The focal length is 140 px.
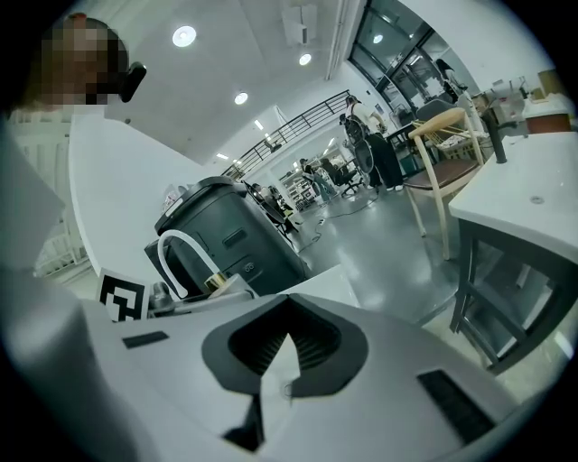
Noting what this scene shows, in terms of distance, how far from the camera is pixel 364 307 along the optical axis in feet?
2.238

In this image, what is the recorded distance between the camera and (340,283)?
29.2cm

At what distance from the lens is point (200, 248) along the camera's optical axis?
0.280 metres

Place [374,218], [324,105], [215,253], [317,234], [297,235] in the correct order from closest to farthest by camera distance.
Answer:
[215,253]
[374,218]
[317,234]
[297,235]
[324,105]

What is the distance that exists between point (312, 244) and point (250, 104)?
18.838ft

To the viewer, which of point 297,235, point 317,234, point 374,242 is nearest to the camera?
point 374,242

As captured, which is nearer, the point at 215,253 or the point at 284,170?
the point at 215,253

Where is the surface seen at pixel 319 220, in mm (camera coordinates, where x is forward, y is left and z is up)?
(2788, -625, 158)

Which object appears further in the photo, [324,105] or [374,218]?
[324,105]

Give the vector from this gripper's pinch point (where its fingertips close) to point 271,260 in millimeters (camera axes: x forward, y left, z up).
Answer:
(600, 87, -117)

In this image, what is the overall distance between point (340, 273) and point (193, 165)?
11.884ft

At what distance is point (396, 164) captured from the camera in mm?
1545

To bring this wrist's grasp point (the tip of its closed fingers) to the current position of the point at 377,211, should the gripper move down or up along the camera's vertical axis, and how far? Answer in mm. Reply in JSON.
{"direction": "up", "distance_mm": 268}

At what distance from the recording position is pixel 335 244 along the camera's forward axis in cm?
156.8

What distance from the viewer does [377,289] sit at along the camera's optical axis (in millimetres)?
723

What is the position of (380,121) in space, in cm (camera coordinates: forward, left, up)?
(137.7, -125.9, 147.3)

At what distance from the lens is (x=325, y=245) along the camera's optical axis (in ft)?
5.494

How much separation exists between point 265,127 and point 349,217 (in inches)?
213.33

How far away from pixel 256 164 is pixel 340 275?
5875mm

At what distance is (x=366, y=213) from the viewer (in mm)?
1733

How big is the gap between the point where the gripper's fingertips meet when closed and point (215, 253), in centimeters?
65.8

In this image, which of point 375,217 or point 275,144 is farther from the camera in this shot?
point 275,144

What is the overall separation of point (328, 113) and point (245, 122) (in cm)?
336.6

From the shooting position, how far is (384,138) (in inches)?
56.77

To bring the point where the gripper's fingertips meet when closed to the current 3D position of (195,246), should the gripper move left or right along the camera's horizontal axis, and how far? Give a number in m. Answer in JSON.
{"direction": "left", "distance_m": 0.208}

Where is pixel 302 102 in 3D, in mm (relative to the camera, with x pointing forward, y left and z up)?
(4444, -535, 5215)

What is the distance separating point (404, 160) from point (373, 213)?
1349mm
